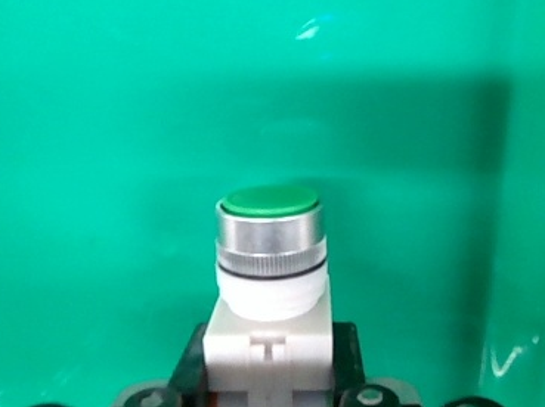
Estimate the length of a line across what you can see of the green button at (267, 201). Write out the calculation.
Actual size ≈ 2.4 cm
Edge pixels: (222, 205), (317, 198)
Apparent size = √((317 − 222)² + (205 − 198)²) = 95 px
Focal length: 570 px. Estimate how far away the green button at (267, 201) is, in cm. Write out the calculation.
Depth = focal length × actual size / apparent size = 570 × 2.4 / 95 = 14.4 cm
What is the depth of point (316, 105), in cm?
17.5
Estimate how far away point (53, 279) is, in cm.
19.5
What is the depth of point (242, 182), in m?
0.18
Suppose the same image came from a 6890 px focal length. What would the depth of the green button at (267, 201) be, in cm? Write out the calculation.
Depth = focal length × actual size / apparent size = 6890 × 2.4 / 95 = 174.1 cm
